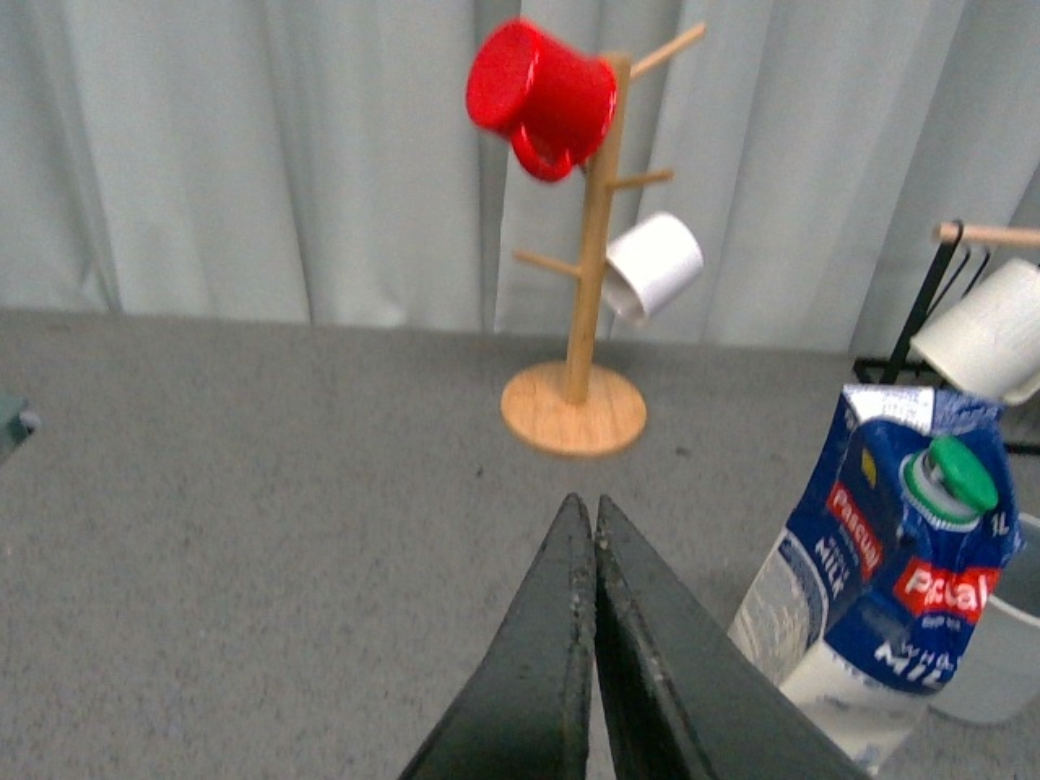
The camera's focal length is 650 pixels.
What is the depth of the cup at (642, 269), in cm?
54.1
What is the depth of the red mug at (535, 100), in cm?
40.0
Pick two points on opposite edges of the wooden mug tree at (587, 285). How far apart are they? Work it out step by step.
Actual size ~ 29.2 cm
Opposite edges: (562, 453), (622, 55)
Size in the image = sqrt((622 - 562)**2 + (453 - 55)**2) = 402 px
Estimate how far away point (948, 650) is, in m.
0.242
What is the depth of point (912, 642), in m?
0.243
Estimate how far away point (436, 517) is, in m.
0.474
